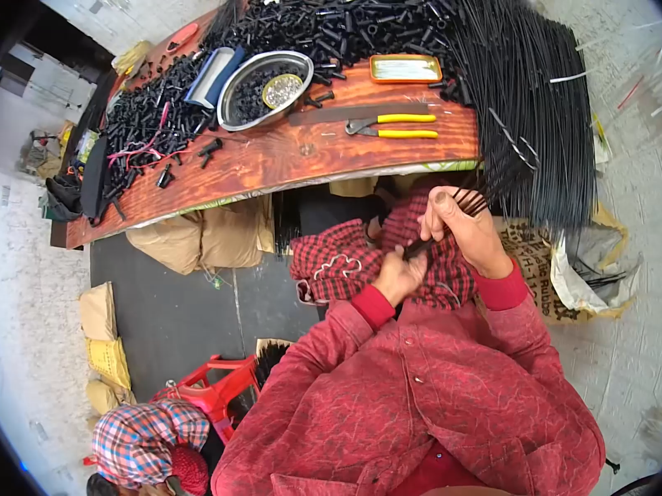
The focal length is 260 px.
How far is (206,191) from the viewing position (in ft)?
1.63

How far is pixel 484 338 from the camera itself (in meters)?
0.40

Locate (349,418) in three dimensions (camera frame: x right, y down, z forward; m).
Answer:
(0.014, 0.153, 0.190)

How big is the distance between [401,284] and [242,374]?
99.8cm

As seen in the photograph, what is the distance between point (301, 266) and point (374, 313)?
25.9 centimetres

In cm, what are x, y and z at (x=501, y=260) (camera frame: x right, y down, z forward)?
(19.6, 1.5, 24.6)

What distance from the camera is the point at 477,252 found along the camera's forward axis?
0.24 meters

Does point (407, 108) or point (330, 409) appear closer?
point (330, 409)

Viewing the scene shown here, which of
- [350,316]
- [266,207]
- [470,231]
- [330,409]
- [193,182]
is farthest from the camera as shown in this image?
[266,207]

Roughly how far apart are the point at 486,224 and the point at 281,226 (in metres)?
1.14

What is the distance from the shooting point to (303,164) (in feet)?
1.49

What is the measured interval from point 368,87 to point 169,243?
3.031ft

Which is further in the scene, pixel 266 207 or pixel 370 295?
pixel 266 207

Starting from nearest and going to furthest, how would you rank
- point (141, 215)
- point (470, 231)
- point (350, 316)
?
1. point (470, 231)
2. point (350, 316)
3. point (141, 215)

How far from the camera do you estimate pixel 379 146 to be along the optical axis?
42.5cm

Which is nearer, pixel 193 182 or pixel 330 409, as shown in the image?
pixel 330 409

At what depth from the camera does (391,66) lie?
1.401ft

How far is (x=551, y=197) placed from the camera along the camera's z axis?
332 millimetres

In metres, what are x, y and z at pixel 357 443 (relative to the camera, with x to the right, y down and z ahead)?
(0.019, 0.164, 0.166)

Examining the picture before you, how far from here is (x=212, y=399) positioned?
862 mm

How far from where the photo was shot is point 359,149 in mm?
432

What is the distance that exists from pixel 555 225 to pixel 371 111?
421 millimetres

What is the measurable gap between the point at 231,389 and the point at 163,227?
2.429 ft
